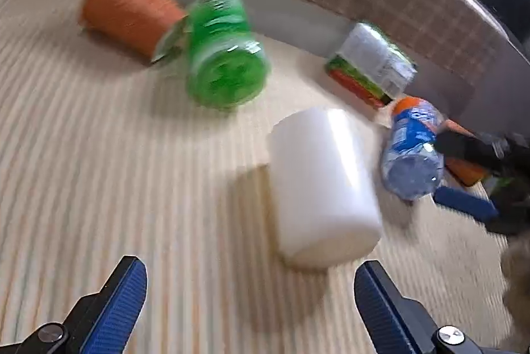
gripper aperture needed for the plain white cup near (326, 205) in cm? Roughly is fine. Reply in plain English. About 7 centimetres.
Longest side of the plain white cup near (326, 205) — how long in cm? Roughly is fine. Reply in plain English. 11 centimetres.
